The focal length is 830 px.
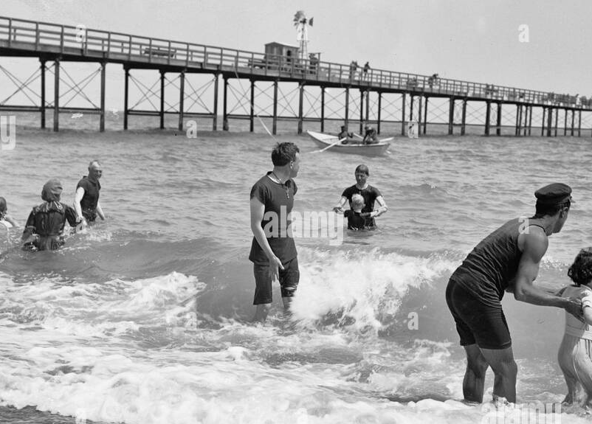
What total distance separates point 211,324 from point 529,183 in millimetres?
20733

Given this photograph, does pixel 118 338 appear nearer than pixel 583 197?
Yes

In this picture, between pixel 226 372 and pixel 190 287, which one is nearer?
pixel 226 372

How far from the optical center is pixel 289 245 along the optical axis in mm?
7055

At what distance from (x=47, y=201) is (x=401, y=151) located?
106 feet

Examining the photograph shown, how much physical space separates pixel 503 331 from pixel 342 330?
3.43 metres

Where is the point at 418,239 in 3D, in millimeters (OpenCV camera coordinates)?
(2116, 471, 14338)

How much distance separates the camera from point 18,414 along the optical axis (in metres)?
4.60

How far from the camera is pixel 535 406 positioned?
4989 millimetres

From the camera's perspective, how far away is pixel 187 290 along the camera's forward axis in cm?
941

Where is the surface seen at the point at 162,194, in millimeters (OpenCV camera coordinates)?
(-3300, -431, 20653)

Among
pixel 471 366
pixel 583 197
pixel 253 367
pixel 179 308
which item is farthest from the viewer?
pixel 583 197

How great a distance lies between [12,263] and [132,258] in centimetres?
162

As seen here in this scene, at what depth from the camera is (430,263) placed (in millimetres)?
9468

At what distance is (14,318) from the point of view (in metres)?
7.64

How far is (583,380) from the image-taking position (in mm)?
4718

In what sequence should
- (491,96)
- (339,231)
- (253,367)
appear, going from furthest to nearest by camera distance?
(491,96), (339,231), (253,367)

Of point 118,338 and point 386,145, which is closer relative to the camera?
point 118,338

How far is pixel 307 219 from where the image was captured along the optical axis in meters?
15.8

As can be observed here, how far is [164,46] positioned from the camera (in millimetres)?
42018

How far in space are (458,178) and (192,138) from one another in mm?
18508

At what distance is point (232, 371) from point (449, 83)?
194ft

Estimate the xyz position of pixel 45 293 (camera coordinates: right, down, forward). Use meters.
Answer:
(-2.70, 0.87, 8.97)
